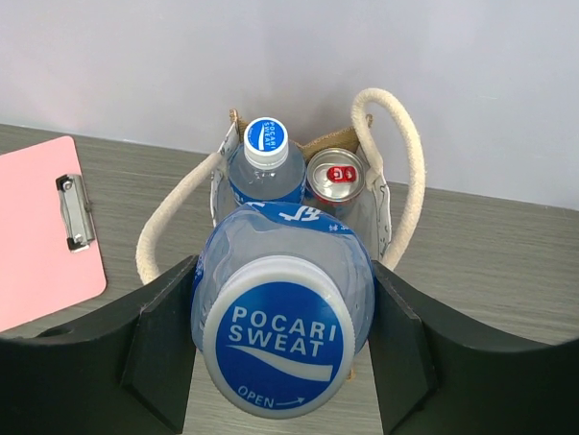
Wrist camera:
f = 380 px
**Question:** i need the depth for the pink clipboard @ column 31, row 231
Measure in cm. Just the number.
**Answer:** 43.4

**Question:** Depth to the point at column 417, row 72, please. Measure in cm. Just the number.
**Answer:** 30.5

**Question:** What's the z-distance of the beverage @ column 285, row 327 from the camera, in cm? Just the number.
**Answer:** 9.1

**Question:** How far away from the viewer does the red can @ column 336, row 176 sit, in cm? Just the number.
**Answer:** 32.5

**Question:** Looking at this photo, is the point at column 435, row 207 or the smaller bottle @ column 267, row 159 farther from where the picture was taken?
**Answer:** point at column 435, row 207

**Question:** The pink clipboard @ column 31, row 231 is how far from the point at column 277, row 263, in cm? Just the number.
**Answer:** 45.2

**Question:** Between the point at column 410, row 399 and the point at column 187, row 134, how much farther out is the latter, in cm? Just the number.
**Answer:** 35.9

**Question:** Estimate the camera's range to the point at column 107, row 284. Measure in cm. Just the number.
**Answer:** 41.7

